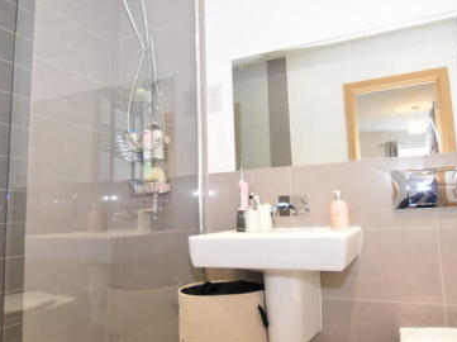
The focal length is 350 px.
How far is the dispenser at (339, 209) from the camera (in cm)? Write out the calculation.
Endpoints: (337, 190), (340, 229)
Physical span ~ 16.7 cm
Apparent span = sqrt((340 - 337)**2 + (229 - 190)**2) = 39 px
Depth = focal length * physical span / apparent span = 350 * 16.7 / 39 = 149.9 cm
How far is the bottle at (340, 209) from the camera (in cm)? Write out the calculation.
Endpoints: (338, 190), (340, 229)
Physical span ~ 16.5 cm
Apparent span = sqrt((340 - 338)**2 + (229 - 190)**2) = 39 px
Depth = focal length * physical span / apparent span = 350 * 16.5 / 39 = 148.1 cm
